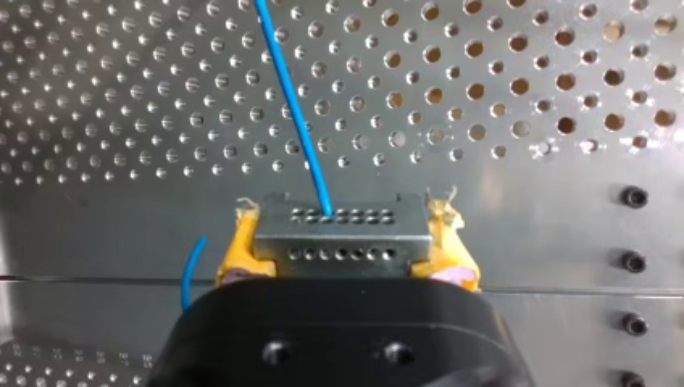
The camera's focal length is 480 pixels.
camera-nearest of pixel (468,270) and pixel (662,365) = pixel (468,270)
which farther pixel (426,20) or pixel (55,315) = pixel (55,315)
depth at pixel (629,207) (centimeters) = 22.2
